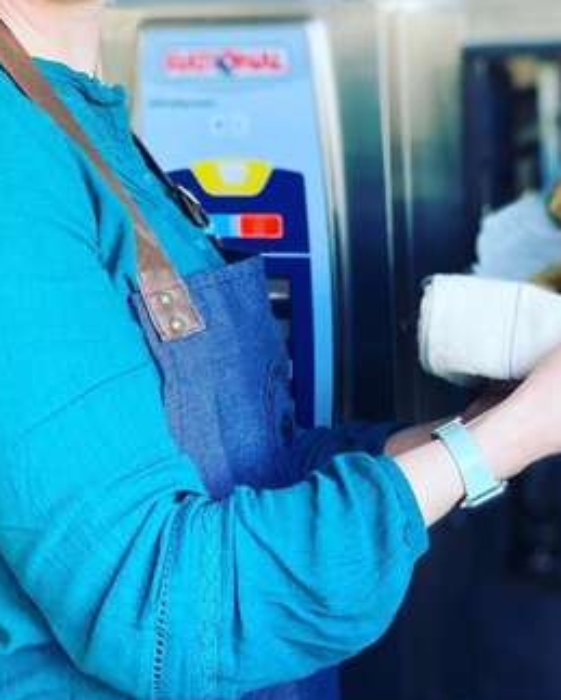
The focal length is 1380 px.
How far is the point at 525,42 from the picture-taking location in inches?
45.7

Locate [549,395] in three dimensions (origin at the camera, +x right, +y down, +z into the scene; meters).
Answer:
(0.17, 0.03, 0.86)

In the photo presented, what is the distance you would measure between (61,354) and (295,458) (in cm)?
30

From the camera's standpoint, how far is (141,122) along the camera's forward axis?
115 cm

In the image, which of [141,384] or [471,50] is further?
[471,50]

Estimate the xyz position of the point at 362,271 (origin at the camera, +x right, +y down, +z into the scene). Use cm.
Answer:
(7, -6, 112)

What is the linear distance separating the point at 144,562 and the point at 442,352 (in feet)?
0.95

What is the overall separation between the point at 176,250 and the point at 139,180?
0.18 feet

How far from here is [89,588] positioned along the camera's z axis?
2.53ft

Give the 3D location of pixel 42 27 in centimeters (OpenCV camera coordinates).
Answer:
(-15, -20, 88)

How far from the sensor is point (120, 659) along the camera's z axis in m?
0.79

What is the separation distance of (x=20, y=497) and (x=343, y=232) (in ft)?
1.46

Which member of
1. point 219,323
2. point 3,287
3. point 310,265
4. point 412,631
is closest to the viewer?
point 3,287

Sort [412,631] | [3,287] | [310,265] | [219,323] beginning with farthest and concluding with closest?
[412,631] → [310,265] → [219,323] → [3,287]

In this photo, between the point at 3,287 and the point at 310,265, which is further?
the point at 310,265

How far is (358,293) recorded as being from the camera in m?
1.12

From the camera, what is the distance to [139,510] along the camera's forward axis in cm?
76

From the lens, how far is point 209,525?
78 centimetres

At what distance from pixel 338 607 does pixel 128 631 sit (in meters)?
0.12

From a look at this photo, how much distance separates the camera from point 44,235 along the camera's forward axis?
758 millimetres

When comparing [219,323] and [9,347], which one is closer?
[9,347]

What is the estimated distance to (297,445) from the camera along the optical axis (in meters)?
1.03

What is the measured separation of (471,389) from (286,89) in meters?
0.31
